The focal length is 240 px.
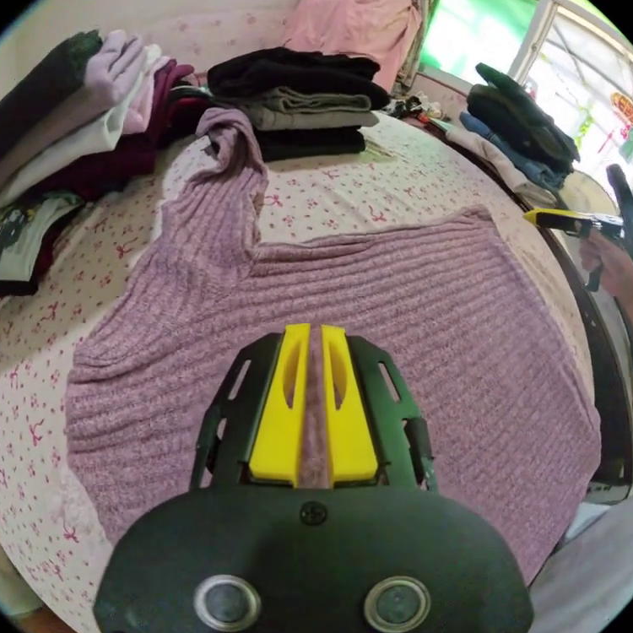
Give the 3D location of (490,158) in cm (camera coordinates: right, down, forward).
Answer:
(50.4, -46.8, 49.3)

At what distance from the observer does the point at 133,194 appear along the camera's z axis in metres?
0.292

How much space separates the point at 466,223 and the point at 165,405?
0.488 metres

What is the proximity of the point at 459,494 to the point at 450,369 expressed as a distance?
12.7 cm

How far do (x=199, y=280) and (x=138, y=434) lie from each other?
151 millimetres

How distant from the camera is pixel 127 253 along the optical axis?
9.41 inches

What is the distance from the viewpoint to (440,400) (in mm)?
201

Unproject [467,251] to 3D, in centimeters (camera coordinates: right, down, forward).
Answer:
(22.7, -10.0, 31.2)

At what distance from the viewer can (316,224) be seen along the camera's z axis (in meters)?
0.294

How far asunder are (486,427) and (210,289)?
12.34 inches

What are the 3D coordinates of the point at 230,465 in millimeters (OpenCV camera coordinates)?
(-25, 43, 58)

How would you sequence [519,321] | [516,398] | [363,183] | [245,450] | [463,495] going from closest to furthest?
[245,450], [463,495], [516,398], [519,321], [363,183]

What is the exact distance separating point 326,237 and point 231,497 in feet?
0.886

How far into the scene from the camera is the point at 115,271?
22.6cm

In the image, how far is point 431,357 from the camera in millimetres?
222

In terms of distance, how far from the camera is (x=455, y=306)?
10.13 inches

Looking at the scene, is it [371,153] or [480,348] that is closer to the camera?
[480,348]

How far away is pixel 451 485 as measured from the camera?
0.163 m

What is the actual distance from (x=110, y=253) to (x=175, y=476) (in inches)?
11.03

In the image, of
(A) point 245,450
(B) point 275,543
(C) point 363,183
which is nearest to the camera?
(B) point 275,543

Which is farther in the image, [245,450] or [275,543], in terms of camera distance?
[245,450]

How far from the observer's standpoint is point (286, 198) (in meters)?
0.314

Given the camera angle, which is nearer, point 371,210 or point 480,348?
point 480,348
